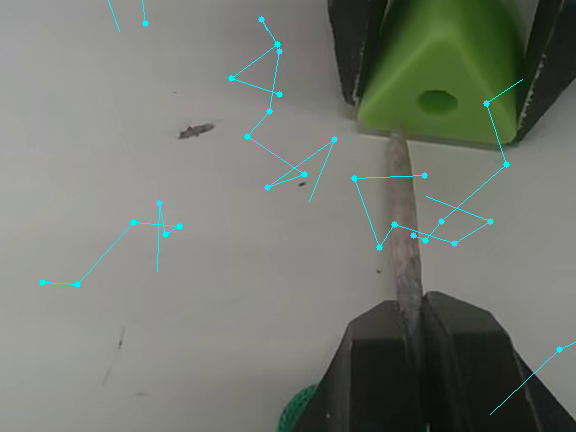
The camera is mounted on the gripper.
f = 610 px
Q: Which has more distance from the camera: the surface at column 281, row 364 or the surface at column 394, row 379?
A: The surface at column 281, row 364.
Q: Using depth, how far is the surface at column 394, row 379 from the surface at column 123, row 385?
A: 52 millimeters.
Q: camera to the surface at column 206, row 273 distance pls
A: 110 millimeters.
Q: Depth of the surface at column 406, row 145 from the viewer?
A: 118 millimeters.
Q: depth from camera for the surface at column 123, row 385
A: 101 millimeters.
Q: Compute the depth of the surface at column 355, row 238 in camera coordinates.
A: 109 millimeters.
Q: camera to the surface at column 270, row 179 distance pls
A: 117 millimeters.
